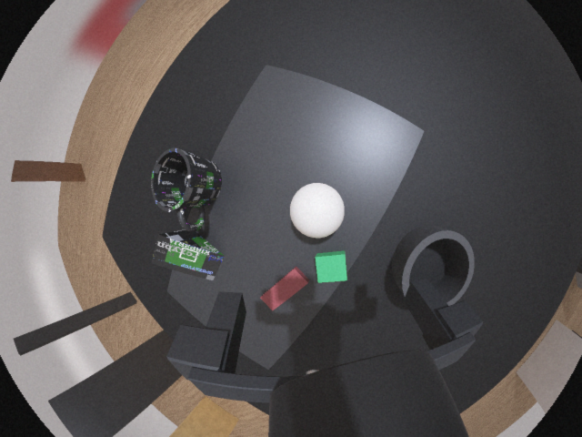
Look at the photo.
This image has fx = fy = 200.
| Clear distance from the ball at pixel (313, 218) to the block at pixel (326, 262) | 1 inch |
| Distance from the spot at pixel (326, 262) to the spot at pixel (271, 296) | 4 inches |
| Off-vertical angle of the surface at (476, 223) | 90° |
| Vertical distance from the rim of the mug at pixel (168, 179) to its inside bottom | 3 inches |
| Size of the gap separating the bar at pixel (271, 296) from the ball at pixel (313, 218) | 2 inches |
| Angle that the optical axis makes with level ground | 75° |
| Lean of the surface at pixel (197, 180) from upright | 3° |
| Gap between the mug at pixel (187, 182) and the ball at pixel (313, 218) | 4 inches |
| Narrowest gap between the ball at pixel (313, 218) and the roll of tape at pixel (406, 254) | 3 inches |
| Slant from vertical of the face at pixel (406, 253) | 1° |
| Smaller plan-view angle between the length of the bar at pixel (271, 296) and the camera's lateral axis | 45° |
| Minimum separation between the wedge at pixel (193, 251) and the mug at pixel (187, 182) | 1 inch |
